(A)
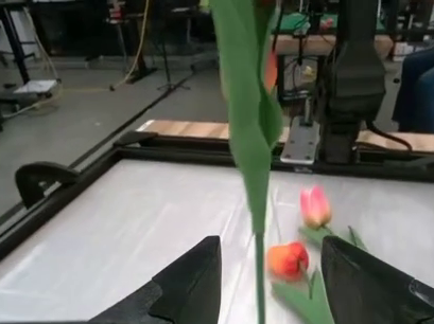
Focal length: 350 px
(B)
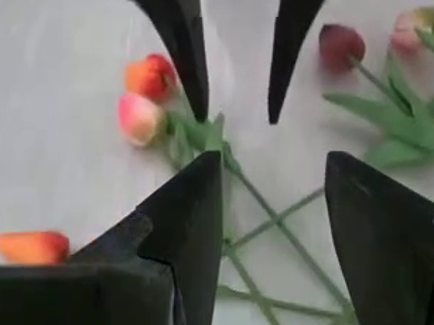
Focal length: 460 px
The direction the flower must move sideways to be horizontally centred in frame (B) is right.
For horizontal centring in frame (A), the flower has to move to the left.
